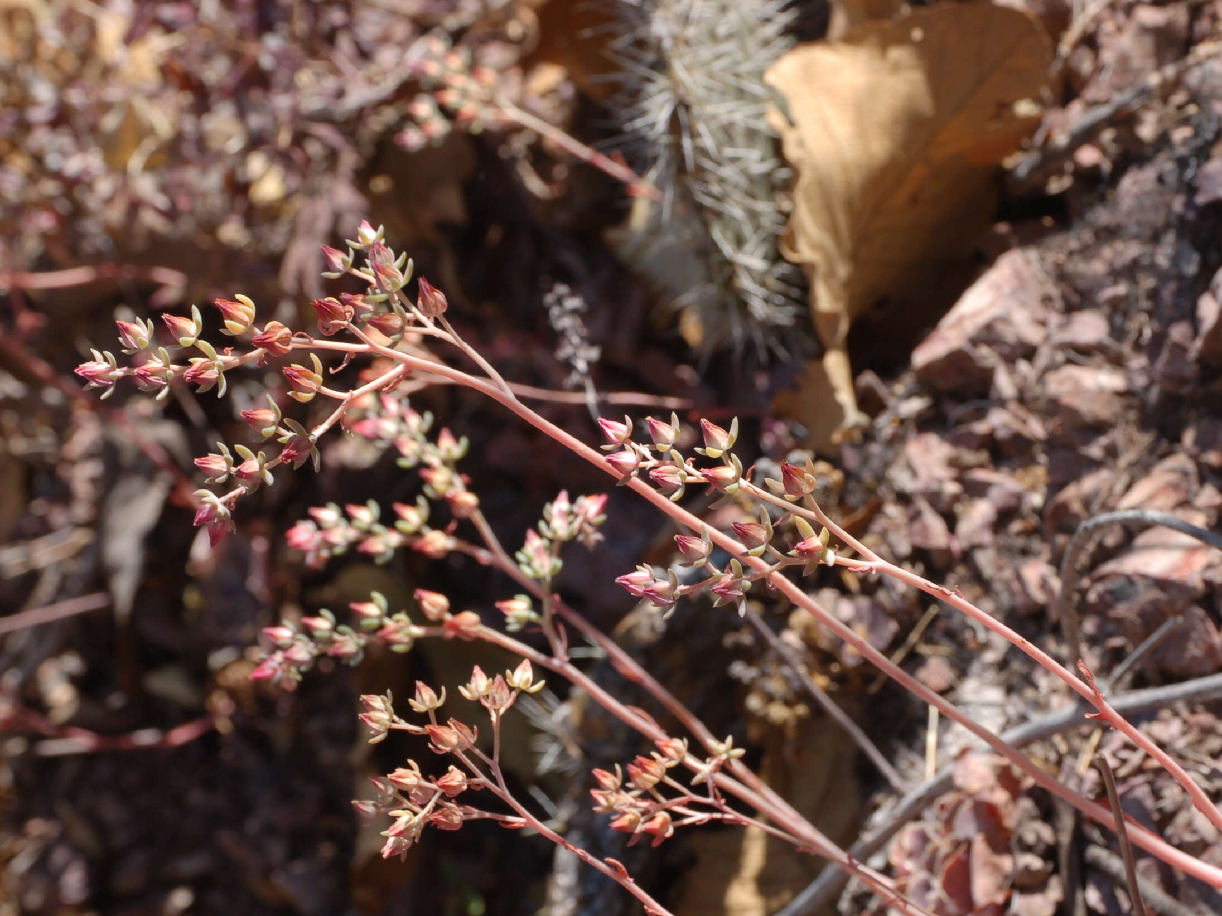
- What distance is the gray twig at (1042, 731) from the camera at?
- About 22.4 centimetres.
- What's the distance from my viewpoint to the reddish rock at (988, 325)?
- About 27.9 centimetres.
- the depth at the spot at (665, 644)?
- About 27.5 centimetres.
- Find the depth of the spot at (988, 662).
- About 26.4 centimetres.
- For the spot at (497, 328) and the spot at (1218, 756), which is farther from the camera?
- The spot at (497, 328).
- I'd like to know the distance between the gray twig at (1042, 731) and the spot at (1218, 756).
- About 3.3 centimetres.
- In three-dimensional space, how far apart are the spot at (665, 644) and the reddish rock at (988, 325)?
- About 9.6 centimetres.
